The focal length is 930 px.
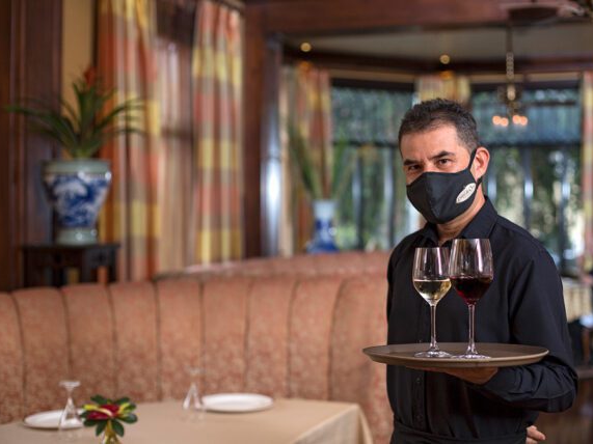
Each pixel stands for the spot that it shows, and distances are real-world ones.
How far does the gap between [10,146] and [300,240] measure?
610 centimetres

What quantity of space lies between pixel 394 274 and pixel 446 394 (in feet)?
1.26

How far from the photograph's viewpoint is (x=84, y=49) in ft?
19.0

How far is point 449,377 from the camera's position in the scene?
1.95 meters

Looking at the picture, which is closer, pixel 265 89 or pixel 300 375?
pixel 300 375

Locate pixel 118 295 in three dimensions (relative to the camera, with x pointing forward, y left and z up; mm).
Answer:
(4048, 770, -317)

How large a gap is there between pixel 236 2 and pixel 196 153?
1483 mm

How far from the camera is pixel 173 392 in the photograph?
405 centimetres

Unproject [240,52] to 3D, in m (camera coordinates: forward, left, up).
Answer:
(8.25, 0.50, 1.50)

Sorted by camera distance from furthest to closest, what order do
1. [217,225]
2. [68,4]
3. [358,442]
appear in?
[217,225]
[68,4]
[358,442]

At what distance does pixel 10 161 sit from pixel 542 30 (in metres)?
7.22

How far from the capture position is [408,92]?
12194mm

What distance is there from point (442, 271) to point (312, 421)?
50.6 inches

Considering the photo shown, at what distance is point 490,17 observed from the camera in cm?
765

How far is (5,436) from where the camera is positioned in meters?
2.71

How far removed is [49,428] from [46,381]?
3.15 ft

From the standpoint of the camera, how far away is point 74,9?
18.6ft

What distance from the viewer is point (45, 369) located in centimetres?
371

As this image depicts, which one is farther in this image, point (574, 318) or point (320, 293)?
point (574, 318)

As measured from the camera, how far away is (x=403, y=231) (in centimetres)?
1205

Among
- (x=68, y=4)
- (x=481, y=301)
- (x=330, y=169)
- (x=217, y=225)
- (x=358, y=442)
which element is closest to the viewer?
(x=481, y=301)

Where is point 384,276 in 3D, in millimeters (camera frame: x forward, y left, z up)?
(4330, -410, -253)

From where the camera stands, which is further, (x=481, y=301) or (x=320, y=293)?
(x=320, y=293)
